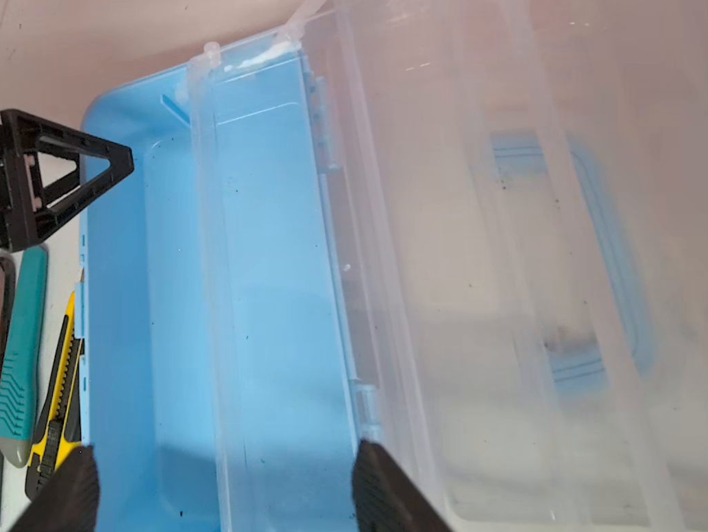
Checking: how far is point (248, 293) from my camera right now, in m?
0.312 metres.

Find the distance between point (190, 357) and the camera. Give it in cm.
31.1 centimetres.

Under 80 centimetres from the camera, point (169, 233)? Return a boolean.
True

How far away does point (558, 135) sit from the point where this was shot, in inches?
11.9 inches.

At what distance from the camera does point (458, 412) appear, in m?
0.291 metres.

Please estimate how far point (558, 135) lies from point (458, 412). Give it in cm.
15.7 centimetres.

